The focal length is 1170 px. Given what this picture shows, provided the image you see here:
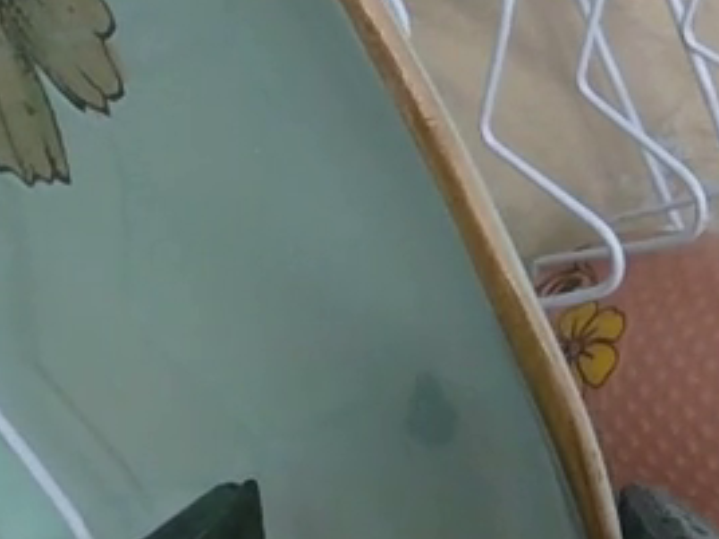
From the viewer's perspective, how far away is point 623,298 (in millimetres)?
264

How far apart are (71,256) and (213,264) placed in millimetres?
45

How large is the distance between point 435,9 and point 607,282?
0.101m

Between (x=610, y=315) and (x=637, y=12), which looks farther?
(x=637, y=12)

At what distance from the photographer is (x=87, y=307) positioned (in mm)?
200

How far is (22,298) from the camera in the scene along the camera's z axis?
0.217 meters

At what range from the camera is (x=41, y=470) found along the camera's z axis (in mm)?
237

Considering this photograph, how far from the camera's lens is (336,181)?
12.8cm

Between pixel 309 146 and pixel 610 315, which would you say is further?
pixel 610 315

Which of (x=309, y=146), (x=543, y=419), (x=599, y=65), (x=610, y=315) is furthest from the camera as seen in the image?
(x=599, y=65)

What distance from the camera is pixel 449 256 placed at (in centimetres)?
11.3

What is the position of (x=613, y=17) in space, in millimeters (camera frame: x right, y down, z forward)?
(79, -78, 353)

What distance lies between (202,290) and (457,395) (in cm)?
5.6

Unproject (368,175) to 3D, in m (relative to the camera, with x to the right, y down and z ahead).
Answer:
(0.001, -0.010, 0.122)

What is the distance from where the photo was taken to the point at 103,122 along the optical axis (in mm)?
171

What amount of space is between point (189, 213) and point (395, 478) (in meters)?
0.049

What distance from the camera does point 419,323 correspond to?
12.4 centimetres

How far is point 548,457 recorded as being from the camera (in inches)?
4.38

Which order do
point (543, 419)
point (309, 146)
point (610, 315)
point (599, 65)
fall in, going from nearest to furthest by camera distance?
point (543, 419), point (309, 146), point (610, 315), point (599, 65)

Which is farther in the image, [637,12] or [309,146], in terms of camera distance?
[637,12]

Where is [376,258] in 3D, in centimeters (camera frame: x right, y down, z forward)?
(0.2, -0.1, 12.7)

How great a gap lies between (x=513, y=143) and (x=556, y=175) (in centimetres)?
1.7

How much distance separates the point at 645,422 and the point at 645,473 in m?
0.011
